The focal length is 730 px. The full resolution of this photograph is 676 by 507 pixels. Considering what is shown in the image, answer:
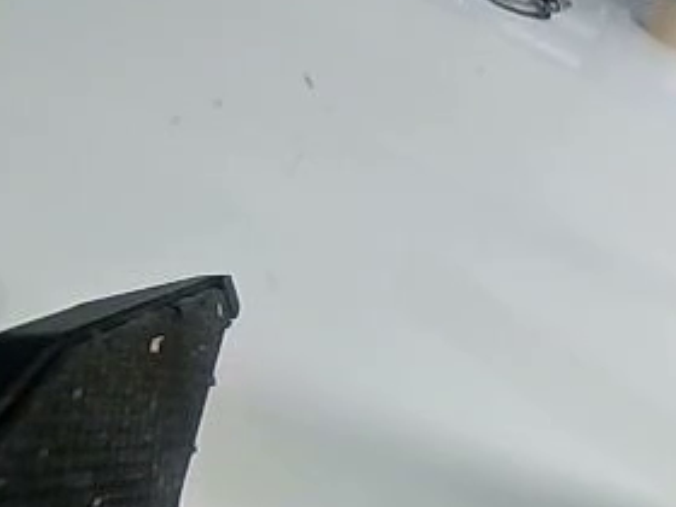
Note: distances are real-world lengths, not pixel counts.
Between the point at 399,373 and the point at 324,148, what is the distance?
128mm

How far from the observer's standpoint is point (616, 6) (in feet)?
2.940

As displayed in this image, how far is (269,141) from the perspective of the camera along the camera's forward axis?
311 mm

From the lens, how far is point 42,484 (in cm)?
6.7

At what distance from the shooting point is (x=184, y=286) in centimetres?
9.4

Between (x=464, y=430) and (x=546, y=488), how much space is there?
0.029m

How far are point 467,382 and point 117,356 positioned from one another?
170mm

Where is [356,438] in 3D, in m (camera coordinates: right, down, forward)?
(0.005, 0.050, 0.202)

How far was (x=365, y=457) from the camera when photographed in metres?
0.198

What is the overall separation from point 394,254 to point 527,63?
0.323 m

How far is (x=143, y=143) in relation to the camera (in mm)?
280

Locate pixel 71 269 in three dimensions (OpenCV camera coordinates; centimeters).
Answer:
(-7.1, 0.4, 22.2)

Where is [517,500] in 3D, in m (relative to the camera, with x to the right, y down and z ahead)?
(0.050, 0.070, 0.201)

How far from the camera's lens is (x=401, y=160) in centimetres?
33.9

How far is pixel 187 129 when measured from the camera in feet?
0.979

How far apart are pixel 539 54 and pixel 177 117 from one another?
0.364 metres

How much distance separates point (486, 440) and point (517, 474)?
14 mm

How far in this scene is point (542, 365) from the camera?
0.251 meters
